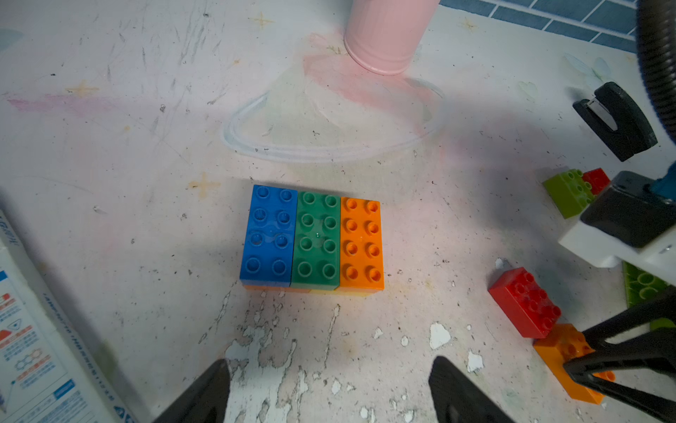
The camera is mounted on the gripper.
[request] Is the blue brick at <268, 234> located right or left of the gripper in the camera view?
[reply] left
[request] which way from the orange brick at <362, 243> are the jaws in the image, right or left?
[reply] left
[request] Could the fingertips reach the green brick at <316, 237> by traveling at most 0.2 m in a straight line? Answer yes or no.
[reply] yes
